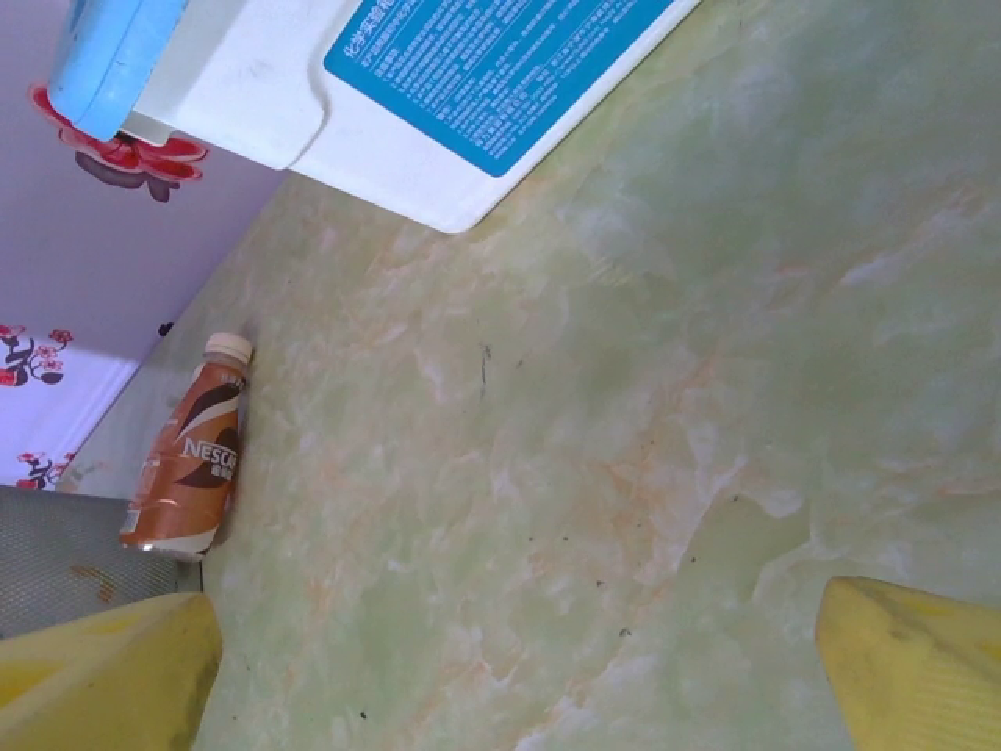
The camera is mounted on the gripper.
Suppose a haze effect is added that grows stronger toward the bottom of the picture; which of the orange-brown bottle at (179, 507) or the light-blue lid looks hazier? the orange-brown bottle
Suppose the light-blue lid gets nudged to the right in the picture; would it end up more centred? yes
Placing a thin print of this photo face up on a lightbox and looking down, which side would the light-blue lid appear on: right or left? left
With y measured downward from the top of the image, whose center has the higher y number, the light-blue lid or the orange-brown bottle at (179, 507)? the orange-brown bottle
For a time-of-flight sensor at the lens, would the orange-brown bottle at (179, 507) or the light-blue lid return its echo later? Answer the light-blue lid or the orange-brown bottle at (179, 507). the orange-brown bottle
